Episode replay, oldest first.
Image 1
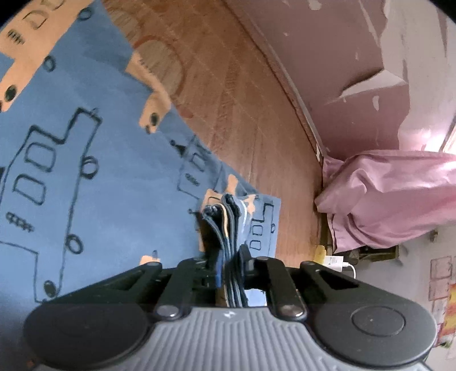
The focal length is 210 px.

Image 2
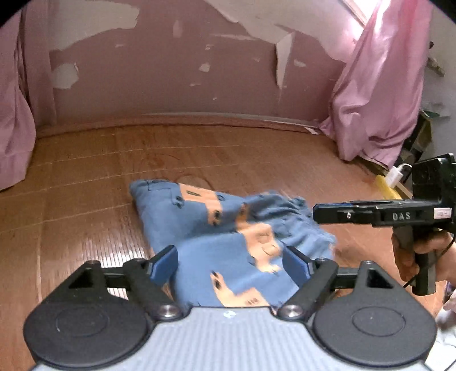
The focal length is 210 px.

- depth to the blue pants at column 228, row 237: 20.5 centimeters
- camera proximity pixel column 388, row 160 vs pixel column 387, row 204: Pixel column 387, row 204
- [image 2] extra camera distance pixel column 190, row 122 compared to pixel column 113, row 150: 15.8 centimeters
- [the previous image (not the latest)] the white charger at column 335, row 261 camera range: 55.6 centimeters
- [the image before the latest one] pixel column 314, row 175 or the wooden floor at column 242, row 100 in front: The wooden floor at column 242, row 100
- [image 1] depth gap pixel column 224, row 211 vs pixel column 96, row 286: 8.8 centimeters
